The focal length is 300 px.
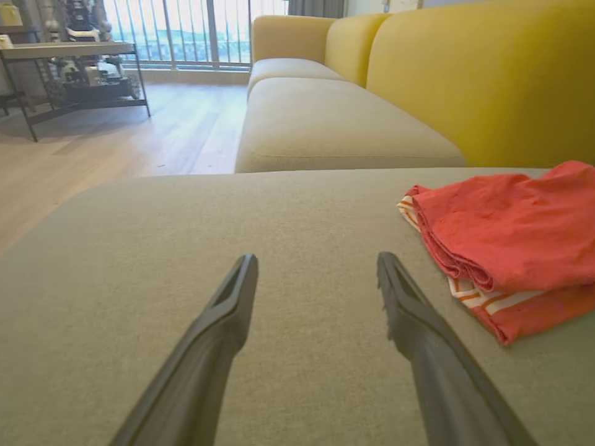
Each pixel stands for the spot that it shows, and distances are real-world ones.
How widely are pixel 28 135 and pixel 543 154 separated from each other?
2435 mm

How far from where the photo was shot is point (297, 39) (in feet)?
8.417

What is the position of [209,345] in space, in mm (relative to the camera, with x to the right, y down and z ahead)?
(-20, 29, 70)

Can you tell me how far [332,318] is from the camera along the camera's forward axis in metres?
0.230

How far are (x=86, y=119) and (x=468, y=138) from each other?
7.670 feet

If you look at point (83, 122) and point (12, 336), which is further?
point (83, 122)

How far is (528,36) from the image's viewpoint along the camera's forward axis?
1.956 feet

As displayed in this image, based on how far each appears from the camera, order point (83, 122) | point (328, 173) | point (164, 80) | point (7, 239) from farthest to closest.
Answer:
point (164, 80)
point (83, 122)
point (7, 239)
point (328, 173)

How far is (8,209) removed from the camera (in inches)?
42.91

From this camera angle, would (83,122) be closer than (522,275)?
No

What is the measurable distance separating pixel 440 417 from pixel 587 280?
24.1 centimetres

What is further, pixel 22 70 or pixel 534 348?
pixel 22 70

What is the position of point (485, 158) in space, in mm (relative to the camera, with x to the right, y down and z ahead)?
(459, -159, 714)

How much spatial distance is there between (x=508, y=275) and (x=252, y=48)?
9.706ft

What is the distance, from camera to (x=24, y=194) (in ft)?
3.916

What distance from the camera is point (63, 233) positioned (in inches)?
13.36

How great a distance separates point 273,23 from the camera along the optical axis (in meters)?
2.533

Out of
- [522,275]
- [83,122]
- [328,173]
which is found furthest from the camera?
[83,122]

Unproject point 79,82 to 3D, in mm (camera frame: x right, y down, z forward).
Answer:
(-1692, -1095, 2430)

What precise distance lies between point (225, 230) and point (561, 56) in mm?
735

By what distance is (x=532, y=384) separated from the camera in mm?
190

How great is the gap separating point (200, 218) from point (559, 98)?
760mm

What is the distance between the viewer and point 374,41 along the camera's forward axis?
1.487m
